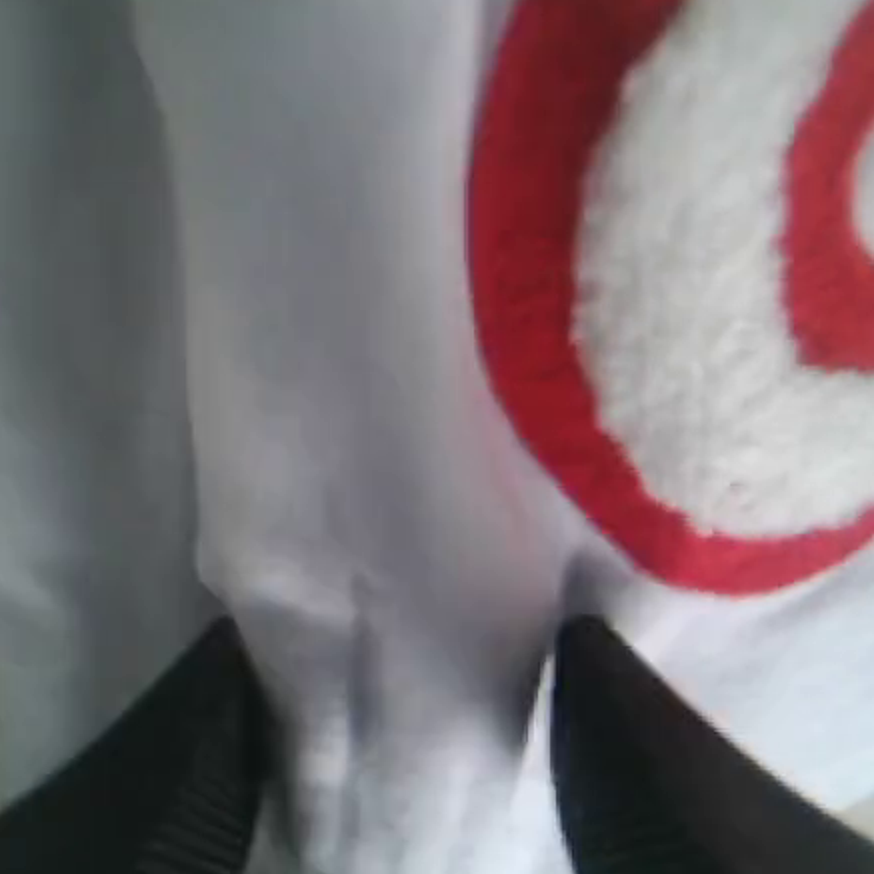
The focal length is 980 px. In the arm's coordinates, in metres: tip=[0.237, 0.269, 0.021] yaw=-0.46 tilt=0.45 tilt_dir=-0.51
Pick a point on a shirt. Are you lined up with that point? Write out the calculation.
Shirt: pixel (331, 377)
Spot straight below the gripper: (404, 673)
Offset right in the picture ~ -0.008 m
Offset up in the picture ~ 0.038 m
Picture right, in the arm's axes = (cos(yaw), sin(yaw)) = (cos(-0.46), sin(-0.46)) = (0.896, -0.444)
Picture up, in the arm's axes = (-sin(yaw), cos(yaw)) = (0.444, 0.896)
Move = offset right * picture right + offset up * picture up = -0.008 * (0.896, -0.444) + 0.038 * (0.444, 0.896) = (0.010, 0.038) m
Goal = tip + move = (0.237, 0.269) + (0.010, 0.038) = (0.247, 0.307) m
Length of the move = sqrt(0.010**2 + 0.038**2) = 0.039 m
Lined up (within 0.02 m)? 0.039 >= 0.02, so no
